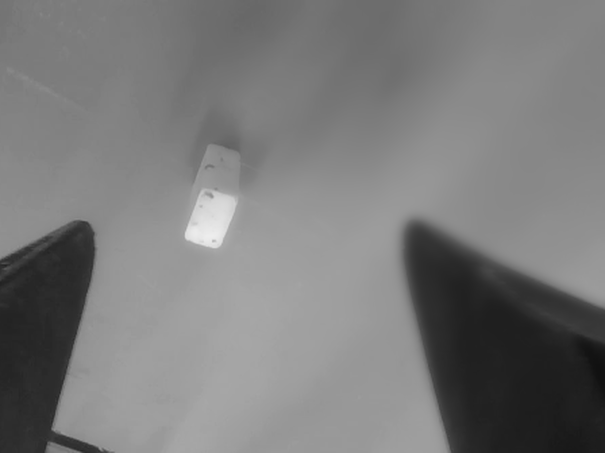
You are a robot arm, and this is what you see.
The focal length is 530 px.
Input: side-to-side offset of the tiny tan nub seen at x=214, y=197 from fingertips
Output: Probably 0.4 inches left.
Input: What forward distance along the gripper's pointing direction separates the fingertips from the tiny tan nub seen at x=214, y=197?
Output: Still 0.8 inches.
